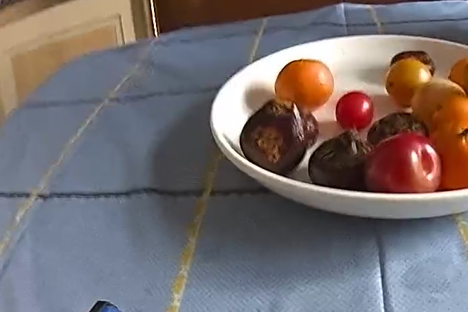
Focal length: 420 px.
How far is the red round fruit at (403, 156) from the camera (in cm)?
21.7
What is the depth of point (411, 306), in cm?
19.2
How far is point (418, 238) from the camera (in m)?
0.23
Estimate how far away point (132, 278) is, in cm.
22.5
